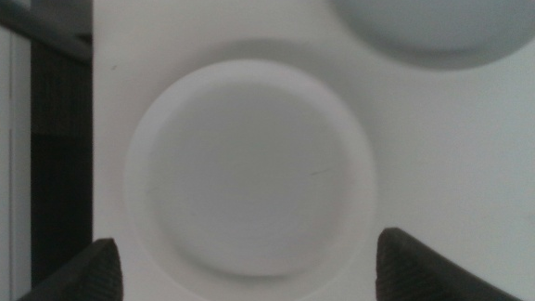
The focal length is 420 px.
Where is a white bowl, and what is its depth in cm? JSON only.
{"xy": [252, 168], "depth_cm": 33.2}
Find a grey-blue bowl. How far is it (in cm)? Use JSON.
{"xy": [432, 25], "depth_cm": 32.3}
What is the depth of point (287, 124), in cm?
33.0
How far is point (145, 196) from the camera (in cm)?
33.6
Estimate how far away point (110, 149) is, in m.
0.345
